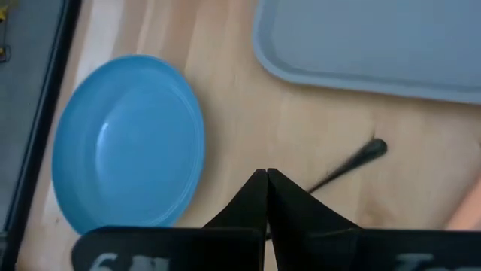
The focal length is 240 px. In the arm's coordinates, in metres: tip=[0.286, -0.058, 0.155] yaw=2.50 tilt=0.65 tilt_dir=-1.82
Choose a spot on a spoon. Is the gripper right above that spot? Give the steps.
Spoon: pixel (353, 161)
Where the gripper would land: (294, 190)
Gap right in the image ~ 0.061 m
Gap up in the image ~ 0.028 m
Image right, in the arm's axes = (cos(yaw), sin(yaw)) = (cos(2.50), sin(2.50)) = (-0.801, 0.598)
Image up, in the arm's axes = (-sin(yaw), cos(yaw)) = (-0.598, -0.801)
Move = gap right * image right + gap up * image up = 0.061 * (-0.801, 0.598) + 0.028 * (-0.598, -0.801) = (-0.066, 0.014) m
Goal = tip + move = (0.286, -0.058) + (-0.066, 0.014) = (0.220, -0.044) m
Distance to move = sqrt((-0.066)**2 + 0.014**2) = 0.067 m
Lined up (within 0.02 m)? 0.067 >= 0.02, so no
